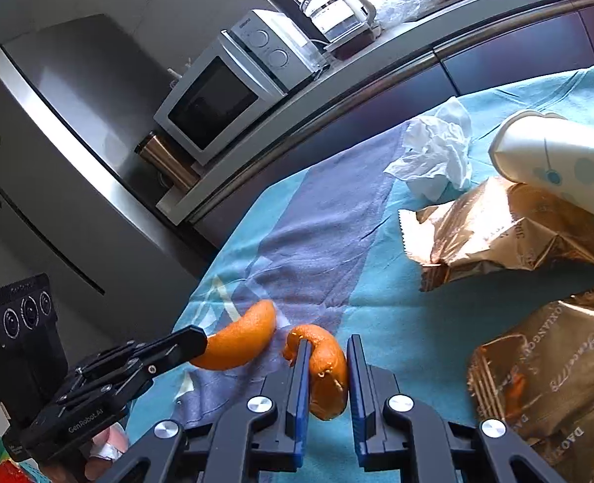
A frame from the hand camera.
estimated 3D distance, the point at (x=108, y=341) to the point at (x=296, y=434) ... 64 inches
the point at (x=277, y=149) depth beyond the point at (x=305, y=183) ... 8 inches
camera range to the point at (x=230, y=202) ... 28 inches
